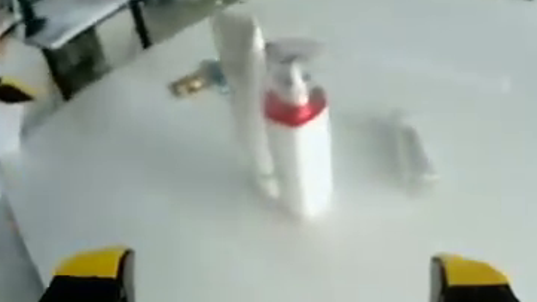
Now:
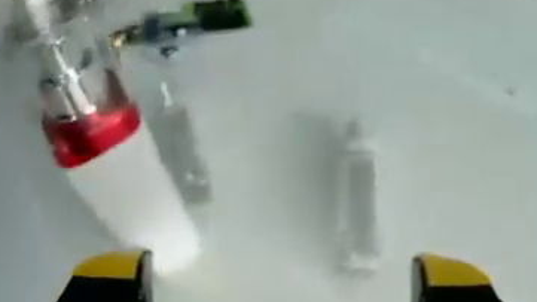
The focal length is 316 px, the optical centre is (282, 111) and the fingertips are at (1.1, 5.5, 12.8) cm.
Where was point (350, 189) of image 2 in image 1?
[406, 147]
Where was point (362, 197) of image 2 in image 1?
[415, 147]
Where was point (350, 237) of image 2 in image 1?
[414, 171]
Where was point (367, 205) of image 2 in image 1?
[420, 151]
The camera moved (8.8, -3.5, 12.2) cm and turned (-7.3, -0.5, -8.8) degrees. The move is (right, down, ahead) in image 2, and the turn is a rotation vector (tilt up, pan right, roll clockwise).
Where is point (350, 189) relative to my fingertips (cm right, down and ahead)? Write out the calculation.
Match in image 1: (406, 147)
Lens distortion: small
Without the rotation = (406, 147) rotated by (7.3, 0.5, 8.8) degrees = (404, 125)
Shift in y = 125 − 189 = -64 px
Pixels from centre = 125 − 111 = 14 px
Depth = (focal length × move down − pixels from centre × move ahead) / shift = (316 × (-3.5) − 14 × 12.2) / (-64) = (-1106 − 170.8) / (-64) = -1276.8 / (-64) = 19.9 cm
Right of the camera ≈ 4.5 cm
Down from the camera ≈ 5.1 cm
From the fingertips = (right, down, depth) − fingertips = (4.5, 5.1, 19.9) − (1.1, 5.5, 12.8) = (3.4, -0.4, 7.1) cm
Between the fingers? no
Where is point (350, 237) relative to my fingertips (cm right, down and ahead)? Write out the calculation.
Match in image 1: (414, 171)
Lens distortion: large, but it mostly cancels out here
Without the rotation = (414, 171) rotated by (7.3, 0.5, 8.8) degrees = (407, 150)
Shift in y = 150 − 237 = -87 px
Pixels from centre = 150 − 111 = 39 px
Depth = (focal length × move down − pixels from centre × move ahead) / shift = (316 × (-3.5) − 39 × 12.2) / (-87) = (-1106 − 475.8) / (-87) = -1581.8 / (-87) = 18.2 cm
Right of the camera ≈ 4.2 cm
Down from the camera ≈ 7.8 cm
From the fingertips = (right, down, depth) − fingertips = (4.2, 7.8, 18.2) − (1.1, 5.5, 12.8) = (3.1, 2.3, 5.4) cm
Between the fingers? no
